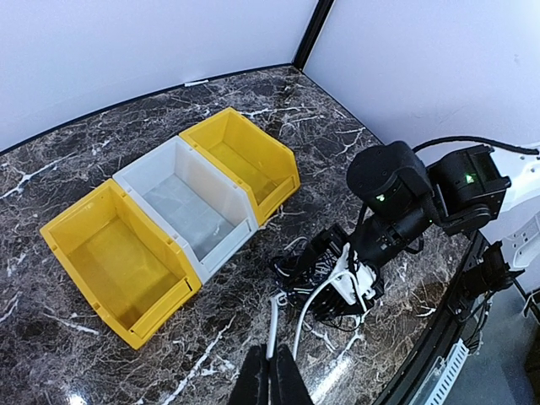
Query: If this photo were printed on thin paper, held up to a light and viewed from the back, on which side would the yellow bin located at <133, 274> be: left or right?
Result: right
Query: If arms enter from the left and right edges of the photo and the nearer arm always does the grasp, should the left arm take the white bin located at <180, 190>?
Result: yes
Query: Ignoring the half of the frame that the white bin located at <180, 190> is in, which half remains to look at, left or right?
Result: right
